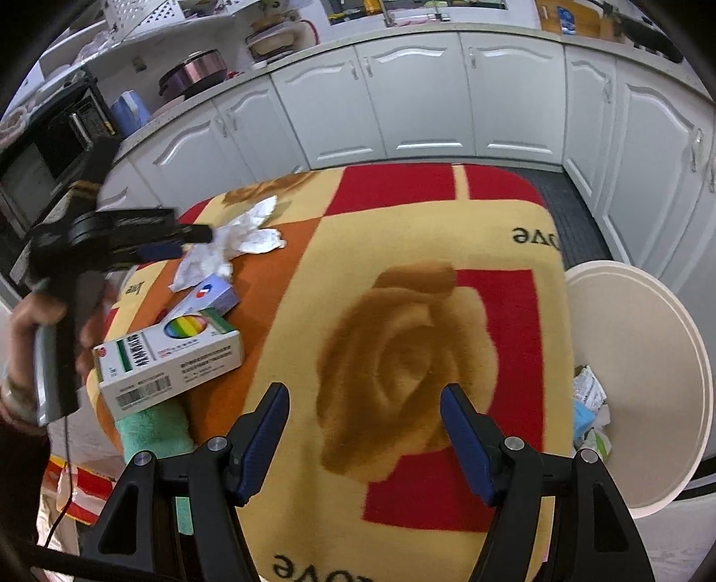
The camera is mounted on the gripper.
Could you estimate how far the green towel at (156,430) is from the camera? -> 13.0 centimeters.
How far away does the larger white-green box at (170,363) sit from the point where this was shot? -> 13.4 centimeters.
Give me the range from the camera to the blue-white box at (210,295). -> 20.4 centimeters.
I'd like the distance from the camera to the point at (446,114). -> 96.3 centimeters.
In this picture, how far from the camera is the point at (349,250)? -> 21.5 centimeters.
